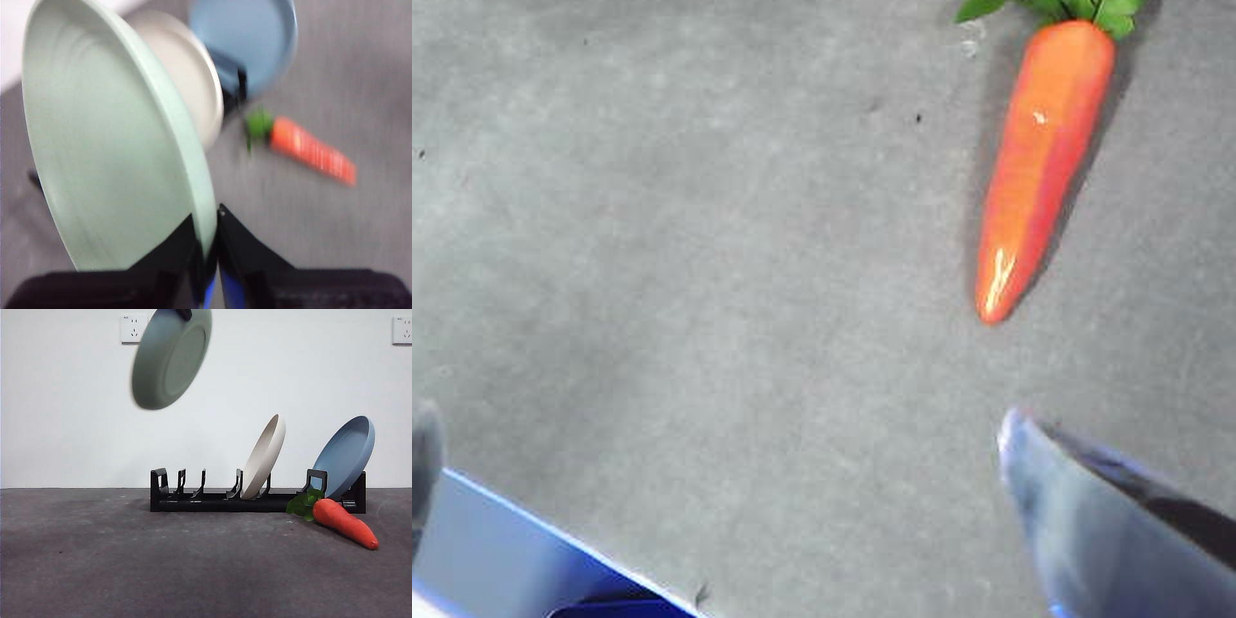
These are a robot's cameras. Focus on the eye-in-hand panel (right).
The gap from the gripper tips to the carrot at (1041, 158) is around 27cm.
